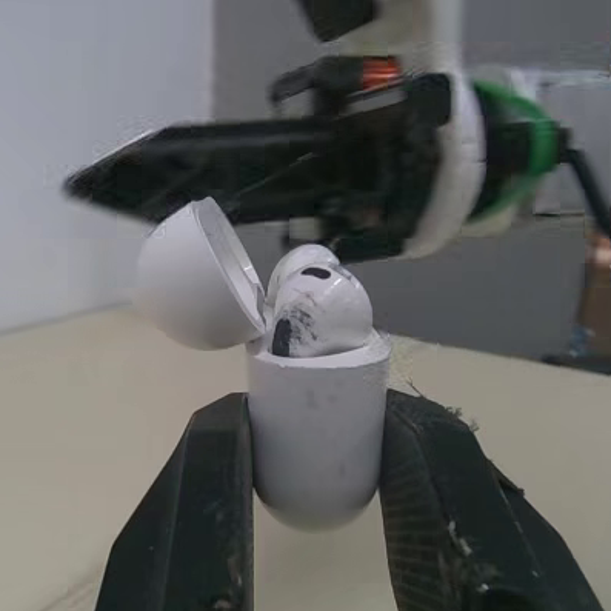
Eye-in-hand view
Input: What is the position of the lid in centimeters, measured from the camera along the axes x forward, y left, z up?
Output: (8.3, 1.0, 1.1)
